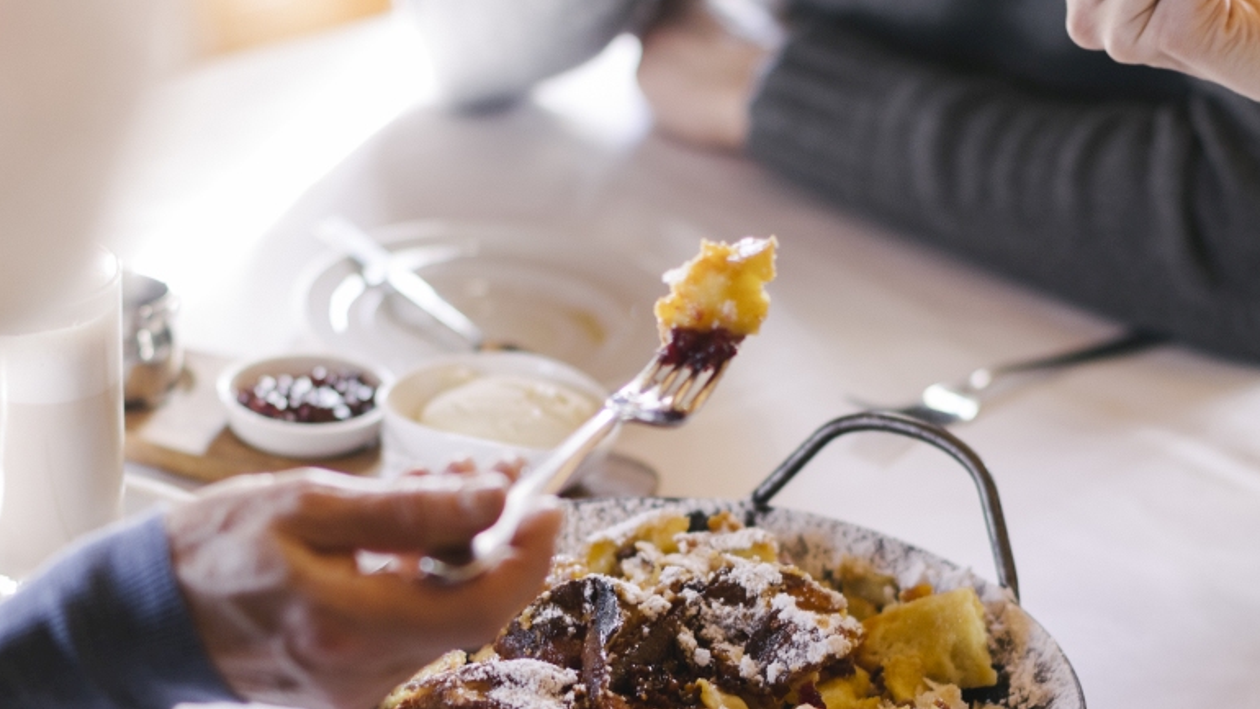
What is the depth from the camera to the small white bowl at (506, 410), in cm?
133.9
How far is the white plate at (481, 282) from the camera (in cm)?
160.5
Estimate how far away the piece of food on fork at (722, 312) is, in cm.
115.3
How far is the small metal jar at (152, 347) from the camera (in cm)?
140.4
